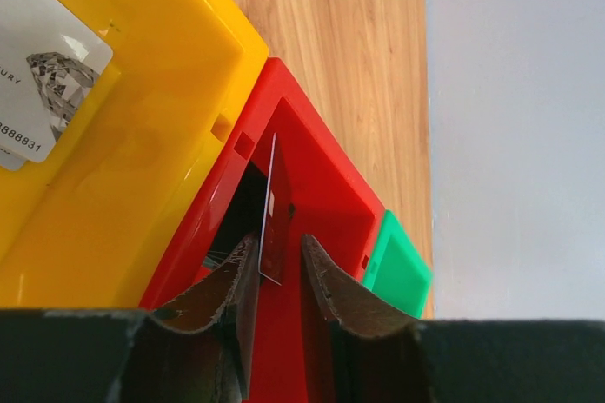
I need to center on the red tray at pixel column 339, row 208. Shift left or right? right
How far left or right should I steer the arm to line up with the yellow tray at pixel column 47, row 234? 0.082m to the left
